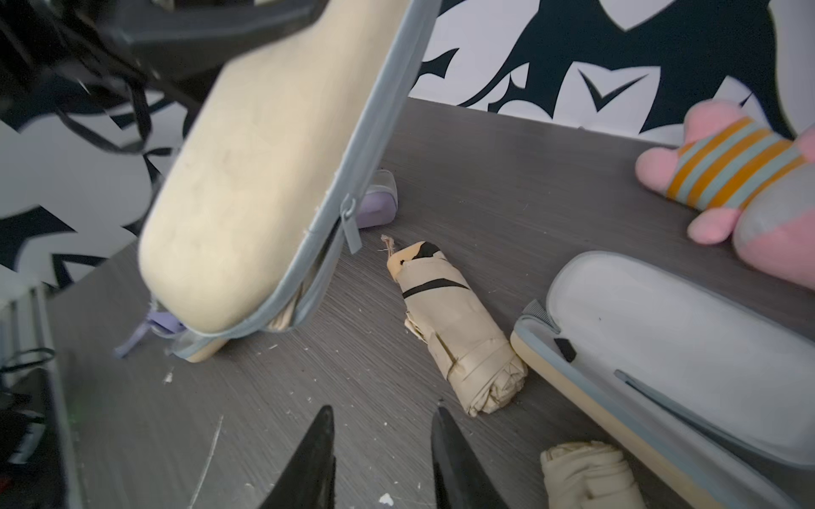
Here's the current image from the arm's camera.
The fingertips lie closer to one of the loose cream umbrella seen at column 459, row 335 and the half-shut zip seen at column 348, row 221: the half-shut zip.
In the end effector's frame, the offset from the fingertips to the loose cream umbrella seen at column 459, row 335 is 2.1 inches to the right, 2.8 inches down and 4.8 inches forward.
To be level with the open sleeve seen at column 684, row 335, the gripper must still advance 5.1 inches.
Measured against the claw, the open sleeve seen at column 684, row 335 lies right.
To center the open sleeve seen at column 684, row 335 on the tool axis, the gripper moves 9.7 inches to the right and 3.0 inches down.
